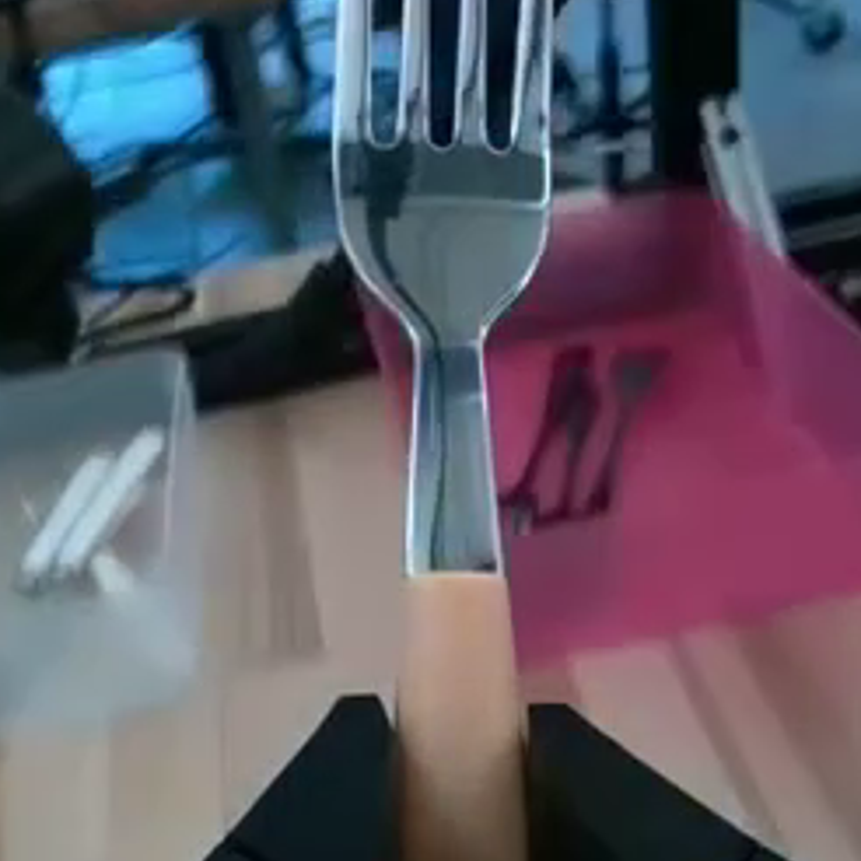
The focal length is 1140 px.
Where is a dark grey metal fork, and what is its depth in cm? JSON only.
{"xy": [439, 201], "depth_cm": 12.1}
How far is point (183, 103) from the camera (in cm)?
292.9
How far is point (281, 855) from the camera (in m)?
0.074
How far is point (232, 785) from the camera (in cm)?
40.6
